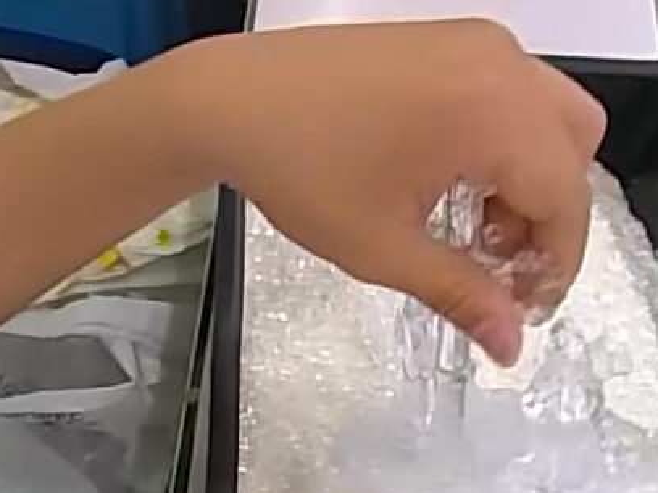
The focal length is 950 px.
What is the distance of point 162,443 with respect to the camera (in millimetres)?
899

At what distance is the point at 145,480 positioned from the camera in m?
0.905

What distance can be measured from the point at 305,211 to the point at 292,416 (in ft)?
0.580

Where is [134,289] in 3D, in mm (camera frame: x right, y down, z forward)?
(-182, 41, 872)

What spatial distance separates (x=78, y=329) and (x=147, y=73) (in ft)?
1.713

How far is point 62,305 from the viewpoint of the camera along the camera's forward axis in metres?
0.834

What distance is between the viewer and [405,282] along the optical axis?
313mm

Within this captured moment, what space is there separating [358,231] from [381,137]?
1.22 inches

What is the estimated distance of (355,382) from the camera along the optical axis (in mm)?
471

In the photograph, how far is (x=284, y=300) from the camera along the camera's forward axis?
0.509 metres

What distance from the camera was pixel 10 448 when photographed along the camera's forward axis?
0.882m

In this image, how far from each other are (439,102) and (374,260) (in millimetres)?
53

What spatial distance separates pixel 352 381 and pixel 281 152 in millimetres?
195

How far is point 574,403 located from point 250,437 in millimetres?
174

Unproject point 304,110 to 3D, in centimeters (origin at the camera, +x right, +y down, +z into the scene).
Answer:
(-0.9, -3.9, 29.5)

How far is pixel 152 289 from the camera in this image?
2.882 feet

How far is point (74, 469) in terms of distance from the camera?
2.893 ft

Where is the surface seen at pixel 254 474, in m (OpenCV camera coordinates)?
(-0.037, 0.110, 0.446)
